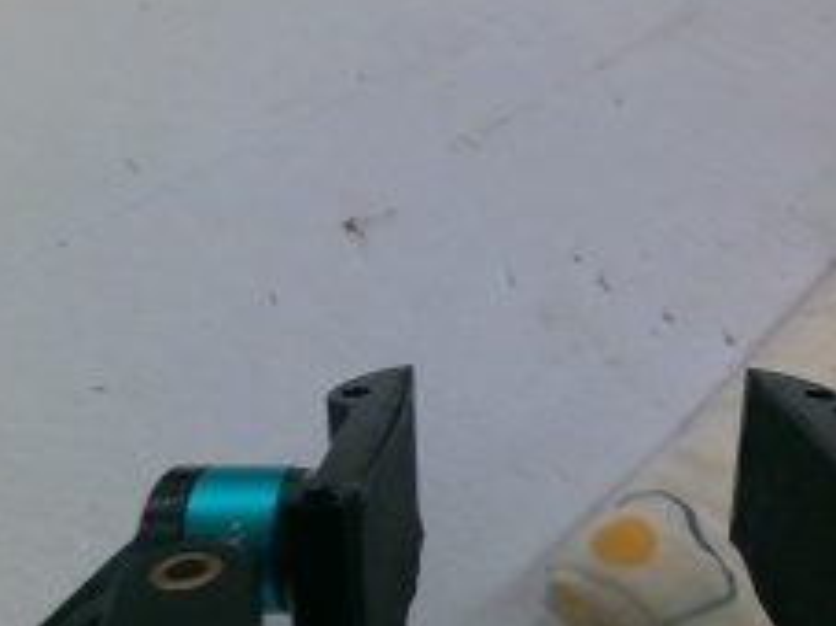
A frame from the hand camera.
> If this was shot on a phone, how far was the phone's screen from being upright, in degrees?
48 degrees
